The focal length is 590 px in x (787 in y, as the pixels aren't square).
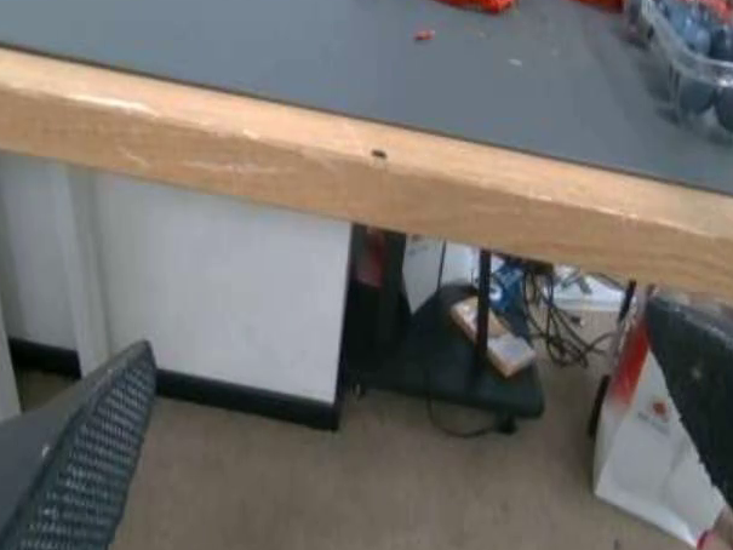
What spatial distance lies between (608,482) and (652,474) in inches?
3.24

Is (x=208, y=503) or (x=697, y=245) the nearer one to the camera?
(x=697, y=245)

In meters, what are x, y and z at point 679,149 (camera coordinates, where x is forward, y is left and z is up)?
(0.282, -0.146, 0.044)

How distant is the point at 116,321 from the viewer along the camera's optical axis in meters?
1.124

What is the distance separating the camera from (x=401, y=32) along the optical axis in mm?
351

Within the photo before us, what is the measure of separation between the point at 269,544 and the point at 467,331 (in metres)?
0.590

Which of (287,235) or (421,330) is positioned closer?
(287,235)

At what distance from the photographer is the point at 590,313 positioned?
163.5 centimetres

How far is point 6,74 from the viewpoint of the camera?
9.20 inches

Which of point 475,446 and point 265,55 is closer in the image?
point 265,55

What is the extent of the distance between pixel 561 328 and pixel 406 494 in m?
0.642

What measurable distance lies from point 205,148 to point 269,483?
92.0cm

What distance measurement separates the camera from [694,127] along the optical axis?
306 millimetres

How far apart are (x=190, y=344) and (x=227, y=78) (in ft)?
3.071

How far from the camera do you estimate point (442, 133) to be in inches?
10.09

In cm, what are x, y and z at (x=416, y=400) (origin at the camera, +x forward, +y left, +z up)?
(129.6, -10.6, -20.5)

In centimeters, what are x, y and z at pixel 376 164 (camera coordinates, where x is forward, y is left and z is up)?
(23.2, -0.3, 3.2)

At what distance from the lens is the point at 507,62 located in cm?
33.8

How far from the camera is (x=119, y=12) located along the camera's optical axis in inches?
11.91

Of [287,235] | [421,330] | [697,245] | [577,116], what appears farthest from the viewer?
[421,330]

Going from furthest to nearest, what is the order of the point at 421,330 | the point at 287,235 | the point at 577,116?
the point at 421,330, the point at 287,235, the point at 577,116

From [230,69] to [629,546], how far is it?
1109mm

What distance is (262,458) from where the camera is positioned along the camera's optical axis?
3.678ft
